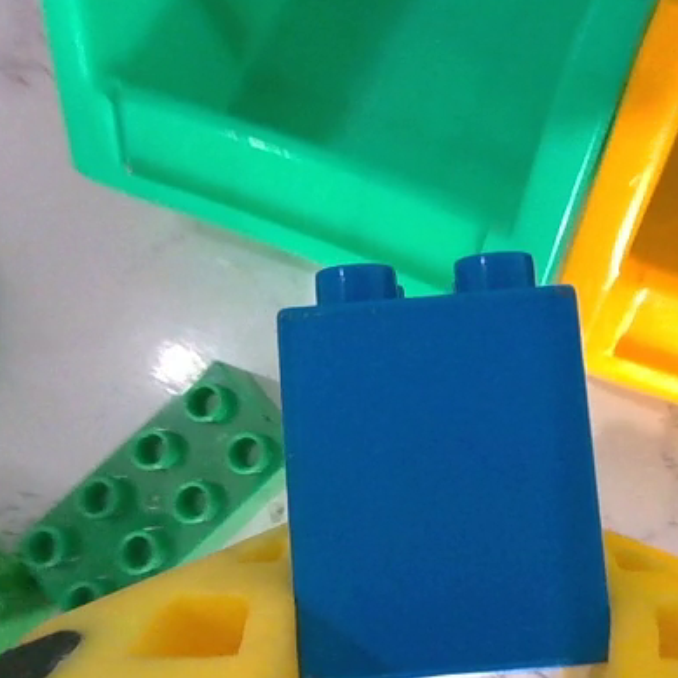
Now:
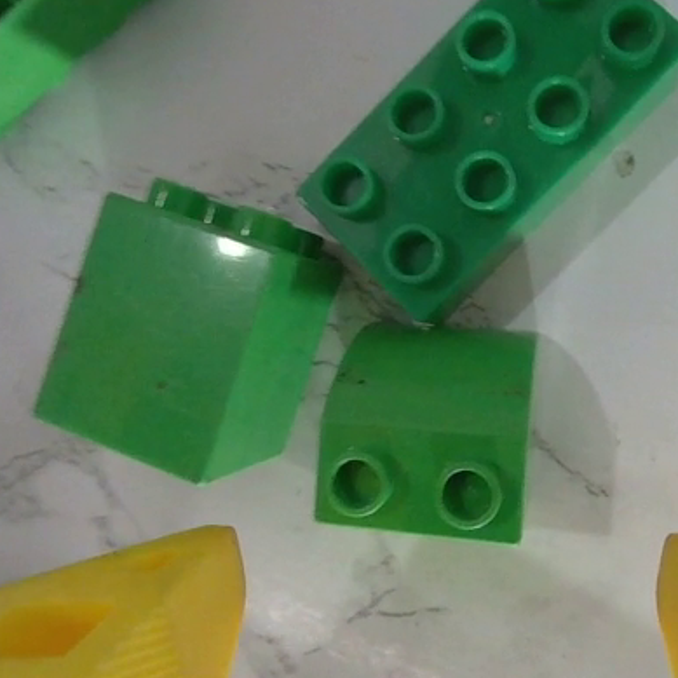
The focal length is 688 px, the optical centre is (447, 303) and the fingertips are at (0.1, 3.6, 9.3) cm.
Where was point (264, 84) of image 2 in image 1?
[28, 429]
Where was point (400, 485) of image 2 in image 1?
out of view
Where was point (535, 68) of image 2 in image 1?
[186, 468]
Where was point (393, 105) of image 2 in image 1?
[84, 490]
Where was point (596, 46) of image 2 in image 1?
[227, 458]
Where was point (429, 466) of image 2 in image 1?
out of view
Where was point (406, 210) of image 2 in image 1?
[87, 565]
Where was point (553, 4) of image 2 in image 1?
[204, 424]
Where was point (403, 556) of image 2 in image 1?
out of view
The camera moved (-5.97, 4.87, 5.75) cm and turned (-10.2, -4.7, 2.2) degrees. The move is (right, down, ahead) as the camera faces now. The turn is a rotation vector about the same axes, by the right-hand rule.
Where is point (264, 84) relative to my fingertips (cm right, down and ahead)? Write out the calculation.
In image 1: (28, 429)
Lens distortion: small
With the camera's turn undone = (28, 429) rotated by (10.2, 4.7, -2.2) degrees = (111, 316)
Parallax in y = 316 - 84 = 232 px
Pixels from centre = 316 - 303 = 13 px
Depth = (focal length · move down - pixels from centre · move ahead) / parallax = (688 · 4.87 - 13 · 5.75) / 232 = (3350.56 - 74.75) / 232 = 3275.81 / 232 = 14.1 cm
Right of the camera = (x - centre x) · depth / focal length = (264 - 447) · 14.1 / 688 = -3.8 cm
Down from the camera = (y - centre y) · depth / focal length = (84 - 303) · 14.1 / 688 = -4.5 cm
Offset = (right, down, depth) - fingertips = (-3.8, -4.5, 14.1) - (0.1, 3.6, 9.3) = (-3.9, -8.1, 4.8) cm
Between the fingers? no
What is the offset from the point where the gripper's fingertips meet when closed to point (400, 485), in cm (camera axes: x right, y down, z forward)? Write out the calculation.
In image 1: out of view, so can't triangulate
Depth by eye ≈ 9.9 cm
Right of the camera = (x - centre x) · depth / focal length = (400 - 447) · 9.9 / 688 = -0.7 cm
Down from the camera = (y - centre y) · depth / focal length = (485 - 303) · 9.9 / 688 = 2.6 cm
Offset = (right, down, depth) - fingertips = (-0.7, 2.6, 9.9) - (0.1, 3.6, 9.3) = (-0.8, -1.0, 0.6) cm
Between the fingers? maybe
